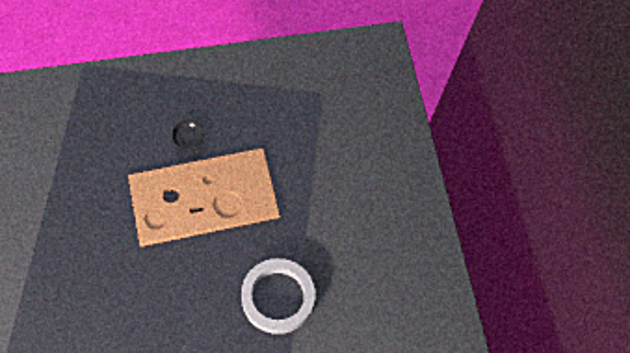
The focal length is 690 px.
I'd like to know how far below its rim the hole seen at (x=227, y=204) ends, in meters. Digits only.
0.004
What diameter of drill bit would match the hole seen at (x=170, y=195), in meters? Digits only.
0.026
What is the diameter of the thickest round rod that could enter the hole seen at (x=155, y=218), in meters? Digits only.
0.034
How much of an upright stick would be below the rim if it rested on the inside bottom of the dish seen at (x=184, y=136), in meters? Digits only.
0.009
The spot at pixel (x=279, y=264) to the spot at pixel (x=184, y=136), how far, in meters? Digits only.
0.264
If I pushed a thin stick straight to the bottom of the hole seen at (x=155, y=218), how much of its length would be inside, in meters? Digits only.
0.004
